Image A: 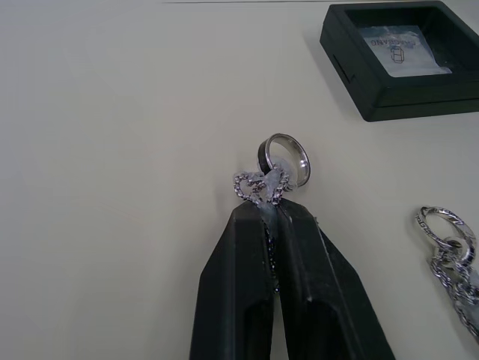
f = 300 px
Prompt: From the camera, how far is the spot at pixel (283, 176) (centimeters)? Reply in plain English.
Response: Somewhere near 10.3 cm.

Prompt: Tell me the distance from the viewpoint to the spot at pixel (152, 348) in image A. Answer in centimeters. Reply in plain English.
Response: Somewhere near 8.2 cm.

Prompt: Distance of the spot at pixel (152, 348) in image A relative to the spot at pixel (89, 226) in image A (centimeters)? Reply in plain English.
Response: Estimated: 4.6 cm.

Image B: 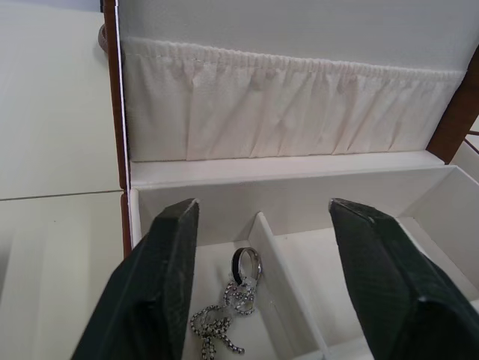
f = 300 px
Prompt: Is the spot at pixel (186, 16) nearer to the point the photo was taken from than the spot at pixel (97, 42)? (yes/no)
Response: Yes

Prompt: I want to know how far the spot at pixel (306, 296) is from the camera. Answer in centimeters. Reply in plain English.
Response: Close to 16.8 cm.

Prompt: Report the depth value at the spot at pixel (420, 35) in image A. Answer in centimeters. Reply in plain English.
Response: 16.1 cm.

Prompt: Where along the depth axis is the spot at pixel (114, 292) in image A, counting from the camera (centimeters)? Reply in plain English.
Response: Roughly 9.0 cm.

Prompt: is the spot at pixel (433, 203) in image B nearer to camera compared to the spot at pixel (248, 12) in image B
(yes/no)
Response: No

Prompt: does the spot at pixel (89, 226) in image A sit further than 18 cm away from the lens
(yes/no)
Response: No

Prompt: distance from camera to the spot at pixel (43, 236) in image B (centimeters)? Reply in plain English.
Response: The camera is 17.0 cm from the spot at pixel (43, 236) in image B.

